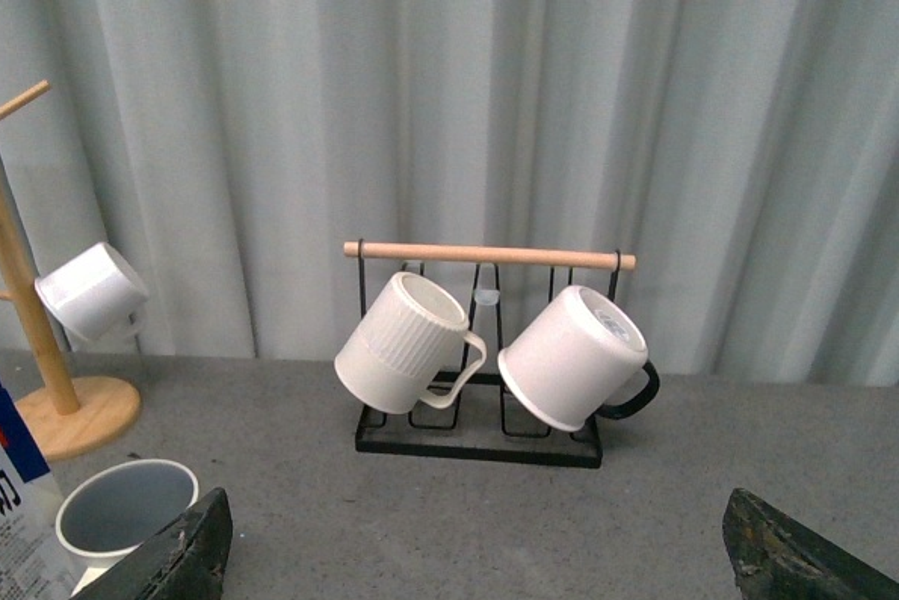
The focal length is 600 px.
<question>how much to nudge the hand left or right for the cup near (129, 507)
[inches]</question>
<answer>left 7.9</answer>
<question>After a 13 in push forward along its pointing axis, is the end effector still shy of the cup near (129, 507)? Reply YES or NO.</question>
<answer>NO</answer>
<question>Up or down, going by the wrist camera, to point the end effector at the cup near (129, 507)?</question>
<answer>down</answer>
